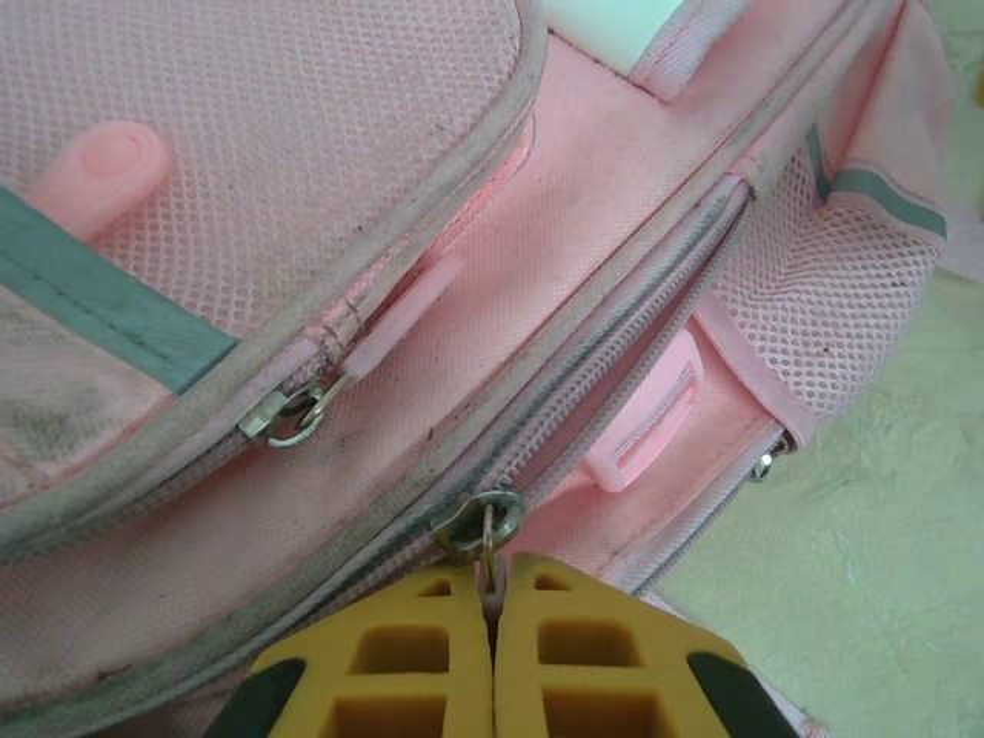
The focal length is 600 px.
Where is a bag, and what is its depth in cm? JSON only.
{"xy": [385, 299], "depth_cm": 10.0}
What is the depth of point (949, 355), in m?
0.26
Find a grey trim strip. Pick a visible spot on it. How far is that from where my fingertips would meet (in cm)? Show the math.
Where the fingertips would meet: pixel (490, 583), depth ≈ 9.4 cm
Grey trim strip: pixel (53, 269), depth ≈ 8.6 cm
Forward = object depth - fingertip depth = 8.6 - 9.4 = -0.8 cm
Right of the fingertips ≈ -6.4 cm
Down from the fingertips ≈ -4.8 cm
Distance = sqrt(forward^2 + right^2 + down^2) = sqrt((-0.8)^2 + (-6.4)^2 + (-4.8)^2) = 8.0 cm
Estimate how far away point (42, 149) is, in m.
0.10
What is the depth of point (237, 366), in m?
0.09
